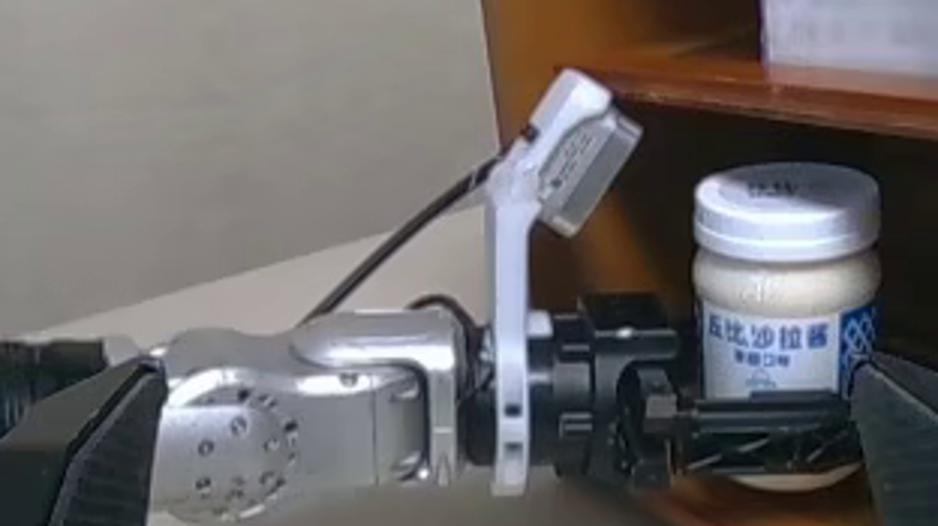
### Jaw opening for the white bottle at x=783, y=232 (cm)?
5.4

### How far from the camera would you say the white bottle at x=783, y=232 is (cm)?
34.7

